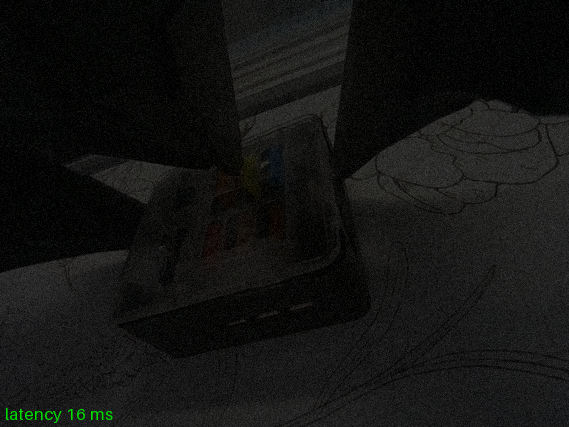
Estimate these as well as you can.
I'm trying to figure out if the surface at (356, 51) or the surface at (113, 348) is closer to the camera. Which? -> surface at (356, 51)
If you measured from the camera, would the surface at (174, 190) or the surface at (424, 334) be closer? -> surface at (424, 334)
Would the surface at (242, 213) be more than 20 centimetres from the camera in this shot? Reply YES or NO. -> NO.
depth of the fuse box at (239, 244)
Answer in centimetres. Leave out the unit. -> 12.1
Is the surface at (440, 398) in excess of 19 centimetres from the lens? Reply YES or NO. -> NO.
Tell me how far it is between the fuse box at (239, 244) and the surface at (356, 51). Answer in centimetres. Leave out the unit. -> 7.3
